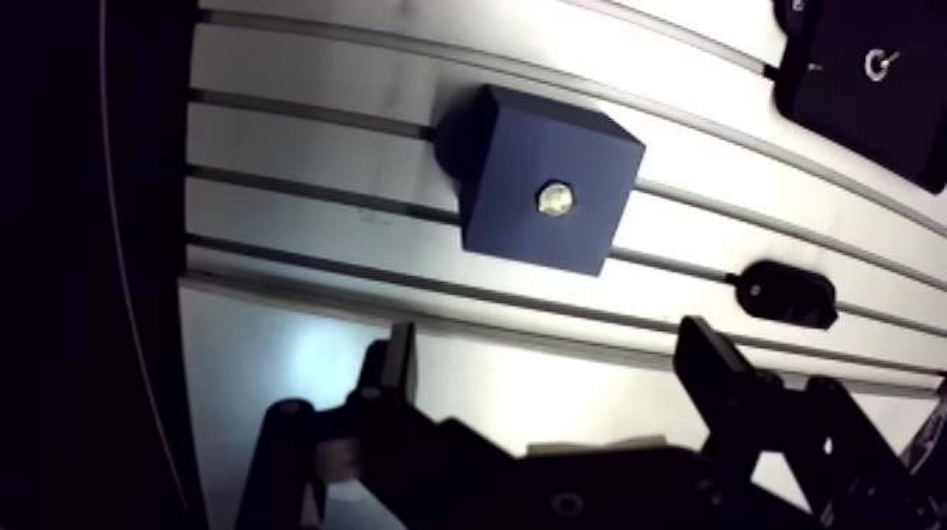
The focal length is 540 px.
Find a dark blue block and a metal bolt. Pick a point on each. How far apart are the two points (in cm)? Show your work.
Dark blue block: at (520, 143), depth ~ 24.2 cm
Metal bolt: at (554, 199), depth ~ 25.4 cm
Gap across the image ~ 3.0 cm
Depth gap = 25.4 - 24.2 = 1.2 cm
Total distance = sqrt(gap across the image**2 + depth gap**2) = sqrt(3.0**2 + 1.2**2) = 3.2 cm
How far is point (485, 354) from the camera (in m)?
0.373
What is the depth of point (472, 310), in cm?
37.0
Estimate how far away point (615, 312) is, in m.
0.373
